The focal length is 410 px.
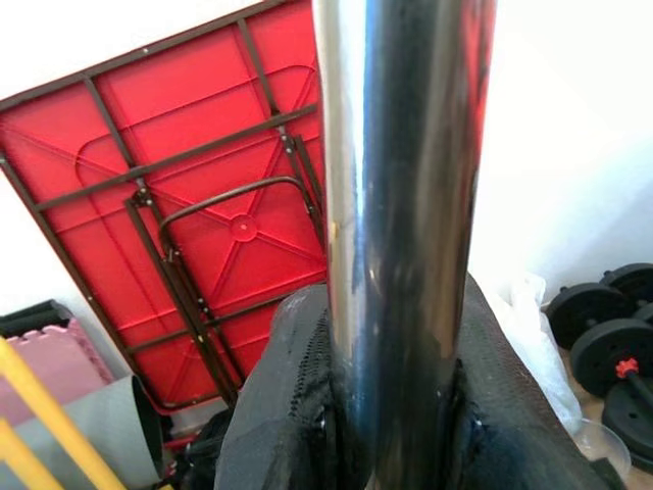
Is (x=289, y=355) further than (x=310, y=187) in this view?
No

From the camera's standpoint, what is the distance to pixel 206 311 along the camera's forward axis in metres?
1.06

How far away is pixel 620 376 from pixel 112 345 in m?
1.28

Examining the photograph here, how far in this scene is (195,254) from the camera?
1021mm

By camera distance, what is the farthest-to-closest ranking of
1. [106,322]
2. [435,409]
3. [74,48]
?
[106,322], [74,48], [435,409]

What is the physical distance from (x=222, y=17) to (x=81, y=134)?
0.41 metres

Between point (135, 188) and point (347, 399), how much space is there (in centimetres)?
101.4

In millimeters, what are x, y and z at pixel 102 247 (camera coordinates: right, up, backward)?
(-542, -19, -999)

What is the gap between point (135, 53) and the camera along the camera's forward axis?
87.7 centimetres

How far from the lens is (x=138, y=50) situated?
34.49 inches

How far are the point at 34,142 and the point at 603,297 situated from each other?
4.619 feet

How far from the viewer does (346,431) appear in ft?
0.20

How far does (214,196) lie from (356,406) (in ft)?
3.04

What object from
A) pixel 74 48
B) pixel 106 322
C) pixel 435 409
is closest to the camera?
pixel 435 409

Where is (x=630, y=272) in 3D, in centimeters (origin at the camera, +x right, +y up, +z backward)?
(78.4, -8.3, -106.8)

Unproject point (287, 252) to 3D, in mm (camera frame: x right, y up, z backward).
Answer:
(-100, -32, -1043)

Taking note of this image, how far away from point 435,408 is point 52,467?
1.13 meters

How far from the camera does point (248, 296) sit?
1073mm

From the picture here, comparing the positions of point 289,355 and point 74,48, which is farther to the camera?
point 74,48

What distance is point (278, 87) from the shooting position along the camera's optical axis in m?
0.93

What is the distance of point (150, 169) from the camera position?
3.115 feet

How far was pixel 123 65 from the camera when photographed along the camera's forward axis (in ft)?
2.91

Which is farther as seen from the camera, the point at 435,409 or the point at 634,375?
the point at 634,375
